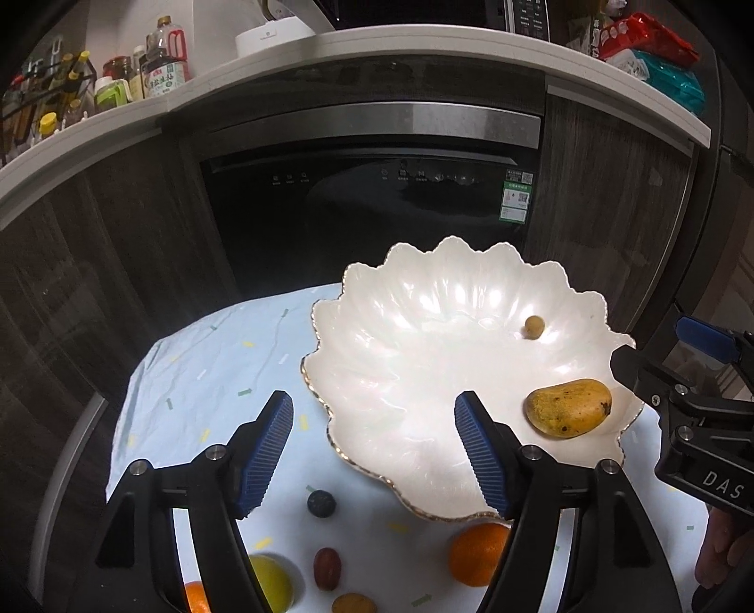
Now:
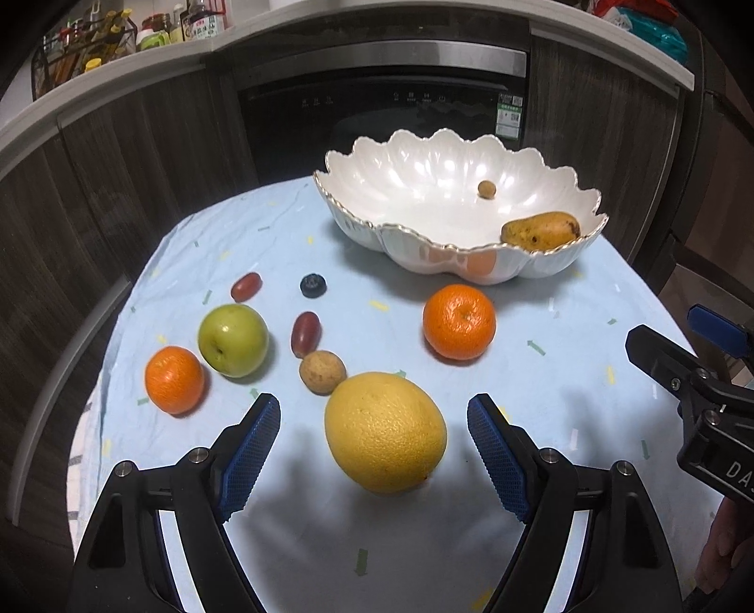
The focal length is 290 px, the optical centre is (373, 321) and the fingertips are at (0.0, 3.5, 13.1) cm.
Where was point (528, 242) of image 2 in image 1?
[557, 430]
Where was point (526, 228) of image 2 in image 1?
[557, 415]
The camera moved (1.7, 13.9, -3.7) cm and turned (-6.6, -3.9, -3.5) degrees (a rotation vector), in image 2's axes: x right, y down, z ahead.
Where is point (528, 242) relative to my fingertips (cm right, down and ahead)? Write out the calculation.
In image 1: (557, 430)
Lens distortion: too large to triangulate
Depth ≈ 21.5 cm
Right of the camera ≈ 13.2 cm
Down from the camera ≈ -6.7 cm
From the fingertips = (right, down, depth) - fingertips = (13.2, -6.7, 21.5) - (0.0, 3.5, 13.1) = (13.2, -10.2, 8.4) cm
Between the fingers? no
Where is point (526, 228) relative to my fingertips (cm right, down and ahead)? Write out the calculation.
In image 1: (557, 415)
Lens distortion: too large to triangulate
Depth ≈ 21.4 cm
Right of the camera ≈ 13.0 cm
Down from the camera ≈ -7.9 cm
From the fingertips = (right, down, depth) - fingertips = (13.0, -7.9, 21.4) - (0.0, 3.5, 13.1) = (13.0, -11.4, 8.3) cm
Between the fingers? no
